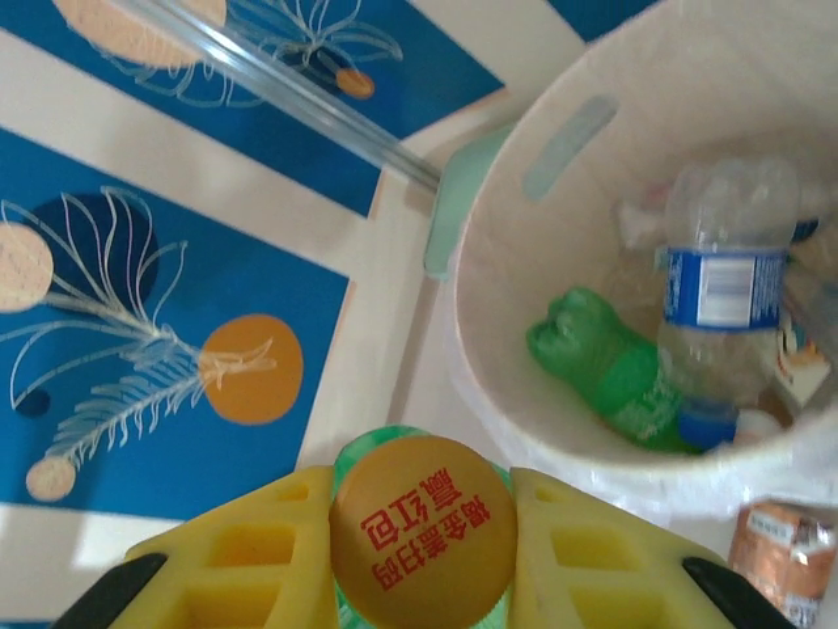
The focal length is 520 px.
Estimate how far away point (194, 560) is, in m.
0.062
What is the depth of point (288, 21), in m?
0.672
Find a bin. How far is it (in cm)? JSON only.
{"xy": [697, 75], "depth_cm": 31.7}
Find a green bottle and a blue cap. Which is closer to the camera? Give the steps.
Green bottle: pixel (583, 346), depth ≈ 32.5 cm
Blue cap: pixel (705, 422), depth ≈ 28.8 cm
Comparison: 28.8 < 32.5
Closer: blue cap
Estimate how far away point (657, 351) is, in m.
0.327
